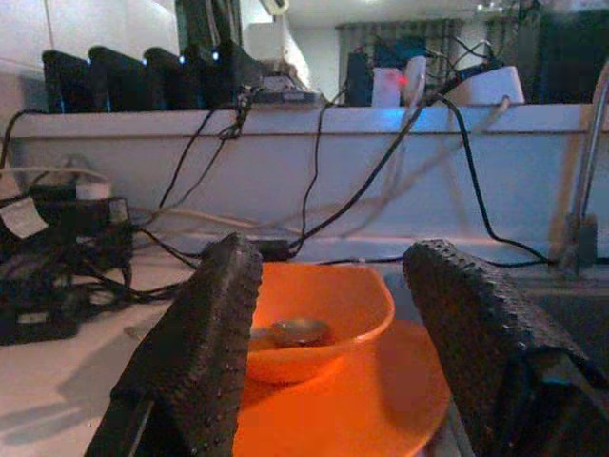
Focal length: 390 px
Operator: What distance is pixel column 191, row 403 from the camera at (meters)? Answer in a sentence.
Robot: Pixel column 191, row 403 sits 0.059 m from the camera.
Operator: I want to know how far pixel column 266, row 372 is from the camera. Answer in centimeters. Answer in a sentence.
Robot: Seen from the camera, pixel column 266, row 372 lies at a depth of 30.8 cm.
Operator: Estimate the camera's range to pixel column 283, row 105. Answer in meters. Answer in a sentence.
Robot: Looking through the camera, pixel column 283, row 105 is about 0.544 m away.
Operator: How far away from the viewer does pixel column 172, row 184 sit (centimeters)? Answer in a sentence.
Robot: Seen from the camera, pixel column 172, row 184 lies at a depth of 64.2 cm.
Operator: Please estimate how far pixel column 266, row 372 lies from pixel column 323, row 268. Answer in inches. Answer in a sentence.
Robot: Pixel column 266, row 372 and pixel column 323, row 268 are 5.8 in apart.
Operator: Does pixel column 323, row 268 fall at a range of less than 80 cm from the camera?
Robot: yes
